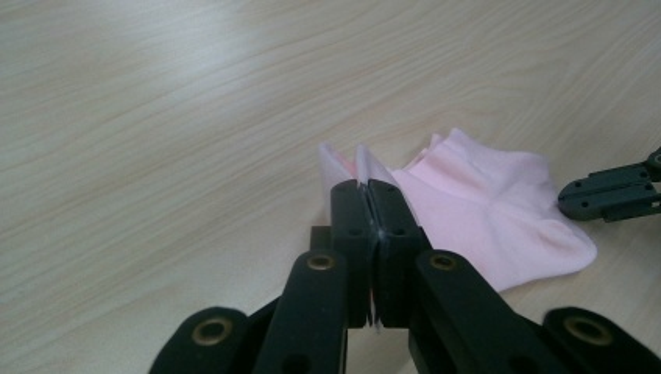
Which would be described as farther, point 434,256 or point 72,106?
point 72,106

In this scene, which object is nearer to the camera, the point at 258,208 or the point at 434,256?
the point at 434,256

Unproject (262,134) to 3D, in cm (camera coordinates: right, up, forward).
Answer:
(-4.1, 3.2, 20.4)

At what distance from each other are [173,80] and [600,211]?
259 mm

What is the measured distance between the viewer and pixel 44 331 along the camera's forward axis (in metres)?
0.142

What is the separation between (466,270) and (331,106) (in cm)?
17.0

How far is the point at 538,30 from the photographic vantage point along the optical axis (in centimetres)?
29.6

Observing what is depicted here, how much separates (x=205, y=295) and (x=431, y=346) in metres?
0.119

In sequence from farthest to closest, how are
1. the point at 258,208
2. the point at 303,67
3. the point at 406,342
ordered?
the point at 303,67
the point at 258,208
the point at 406,342

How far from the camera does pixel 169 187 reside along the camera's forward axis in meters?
0.180

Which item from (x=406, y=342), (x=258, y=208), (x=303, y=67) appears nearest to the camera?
(x=406, y=342)

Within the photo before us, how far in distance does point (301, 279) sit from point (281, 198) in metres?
0.120

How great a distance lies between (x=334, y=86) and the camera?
0.231 m

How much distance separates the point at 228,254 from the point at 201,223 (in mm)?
22

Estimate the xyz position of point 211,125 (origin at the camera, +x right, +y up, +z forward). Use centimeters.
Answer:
(-7.2, 3.7, 20.3)

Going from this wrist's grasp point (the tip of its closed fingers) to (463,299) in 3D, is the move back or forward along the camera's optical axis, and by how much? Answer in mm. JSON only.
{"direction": "back", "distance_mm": 53}

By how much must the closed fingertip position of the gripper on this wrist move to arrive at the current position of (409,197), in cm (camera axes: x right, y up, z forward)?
(3.4, 0.2, 7.6)

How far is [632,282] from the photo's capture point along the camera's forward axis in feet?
0.606

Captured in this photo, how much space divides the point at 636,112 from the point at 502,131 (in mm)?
121

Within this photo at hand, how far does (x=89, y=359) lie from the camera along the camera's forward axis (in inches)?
5.47

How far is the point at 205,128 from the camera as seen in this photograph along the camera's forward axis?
0.201 m

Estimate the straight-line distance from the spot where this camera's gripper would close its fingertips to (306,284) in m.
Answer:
0.051

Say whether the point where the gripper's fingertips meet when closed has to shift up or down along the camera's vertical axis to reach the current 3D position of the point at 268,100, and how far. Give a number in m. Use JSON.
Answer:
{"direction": "up", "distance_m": 0.063}

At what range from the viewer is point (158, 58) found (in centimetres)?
22.3

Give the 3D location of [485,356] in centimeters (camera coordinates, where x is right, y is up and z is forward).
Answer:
(2.2, -2.4, 4.9)

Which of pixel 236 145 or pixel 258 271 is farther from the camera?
pixel 236 145

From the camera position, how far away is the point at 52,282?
151 mm
